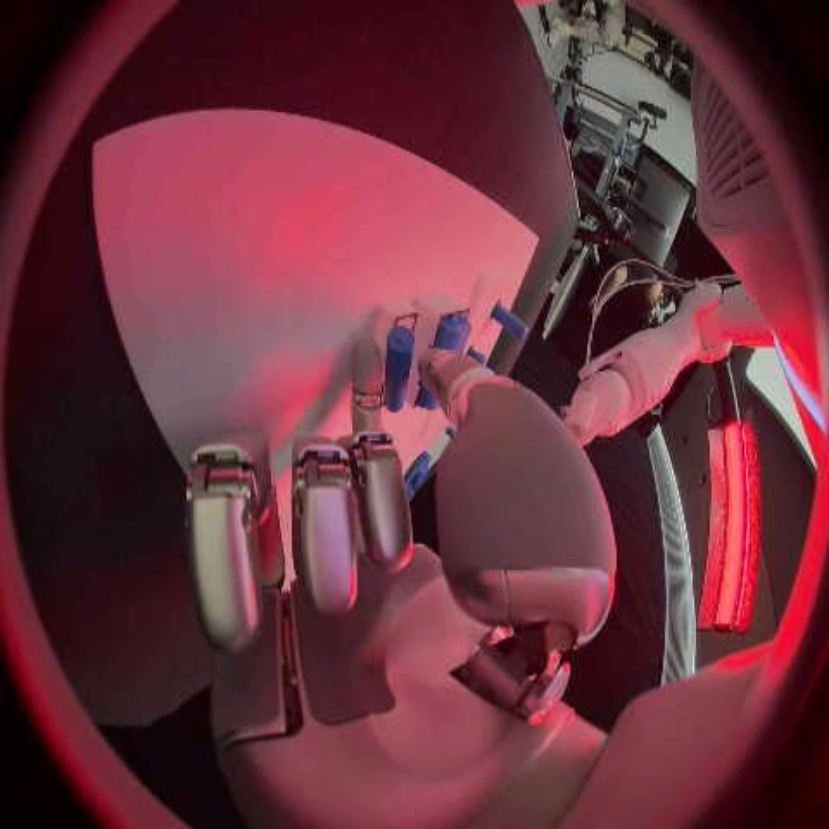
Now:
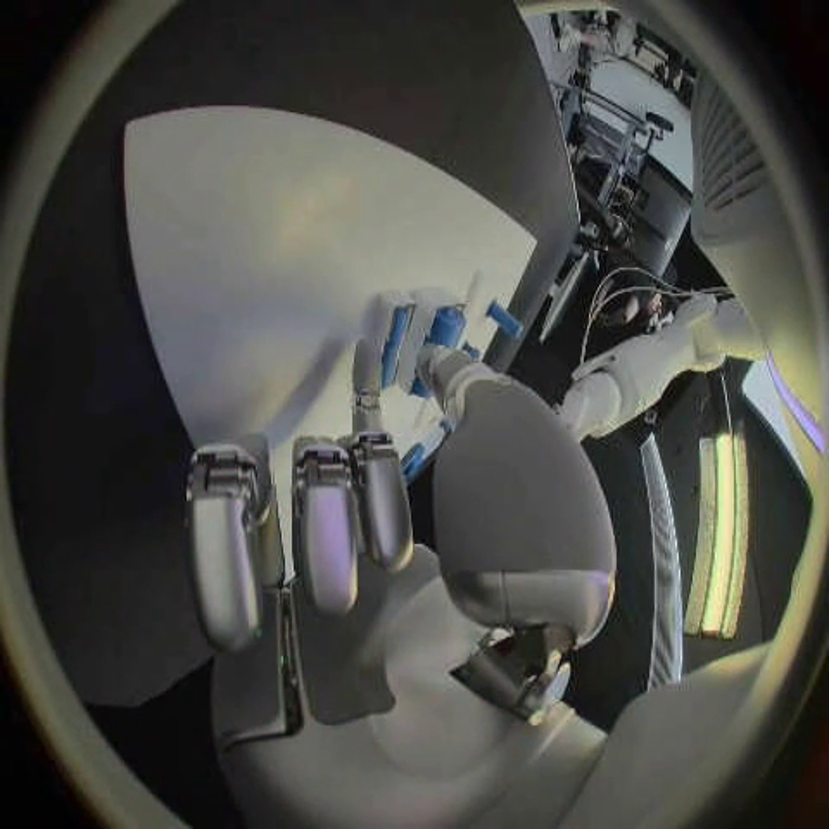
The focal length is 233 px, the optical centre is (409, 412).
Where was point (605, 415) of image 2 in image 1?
[614, 413]
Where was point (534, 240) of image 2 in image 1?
[536, 238]
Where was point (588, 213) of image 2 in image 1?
[587, 207]
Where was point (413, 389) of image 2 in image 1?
[418, 400]
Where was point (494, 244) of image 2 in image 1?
[496, 244]
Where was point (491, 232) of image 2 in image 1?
[493, 232]
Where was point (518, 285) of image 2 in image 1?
[521, 285]
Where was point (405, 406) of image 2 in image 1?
[409, 417]
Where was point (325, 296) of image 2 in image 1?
[323, 307]
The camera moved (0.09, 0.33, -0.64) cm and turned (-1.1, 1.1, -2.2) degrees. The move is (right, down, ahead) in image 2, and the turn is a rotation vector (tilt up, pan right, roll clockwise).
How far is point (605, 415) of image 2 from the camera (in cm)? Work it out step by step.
Match in image 1: (614, 413)
Lens distortion: too large to triangulate
Estimated depth ≈ 31.9 cm
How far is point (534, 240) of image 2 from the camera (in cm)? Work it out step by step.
Match in image 1: (536, 238)
Lens distortion: too large to triangulate
Estimated depth ≈ 27.1 cm
